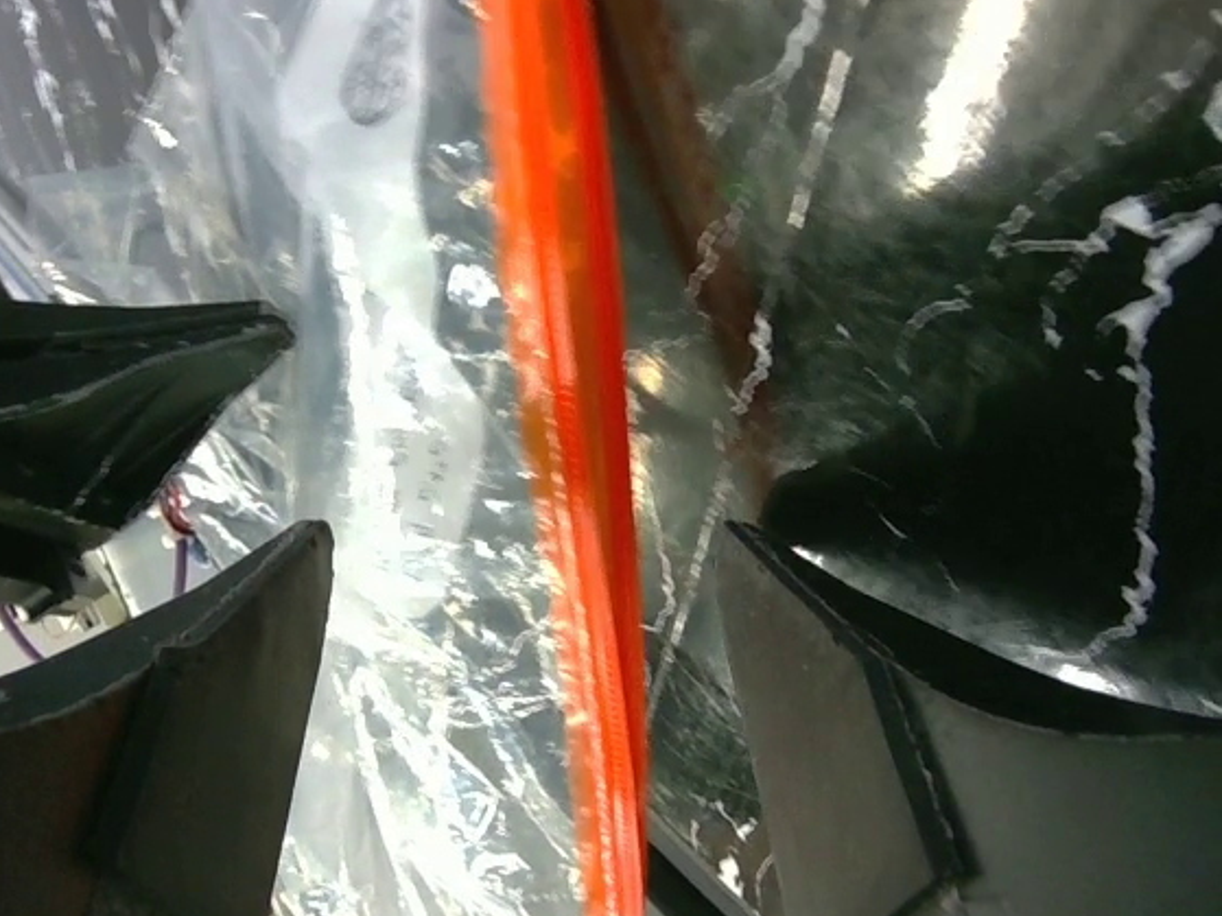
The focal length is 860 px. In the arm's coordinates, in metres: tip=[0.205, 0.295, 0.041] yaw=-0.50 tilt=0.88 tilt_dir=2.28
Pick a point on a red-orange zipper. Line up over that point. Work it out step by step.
Red-orange zipper: at (558, 245)
Spot straight below the gripper: (647, 465)
Error right in the picture ~ -0.006 m
Error up in the picture ~ 0.048 m
Picture right, in the arm's axes = (cos(yaw), sin(yaw)) = (cos(-0.50), sin(-0.50)) = (0.878, -0.479)
Picture up, in the arm's axes = (-sin(yaw), cos(yaw)) = (0.479, 0.878)
Move = error right * picture right + error up * picture up = -0.006 * (0.878, -0.479) + 0.048 * (0.479, 0.878) = (0.018, 0.045) m
Target = tip + move = (0.205, 0.295) + (0.018, 0.045) = (0.223, 0.340) m
Length of the move = sqrt(0.018**2 + 0.045**2) = 0.048 m
Lined up already (within 0.02 m)? 0.048 >= 0.02, so no
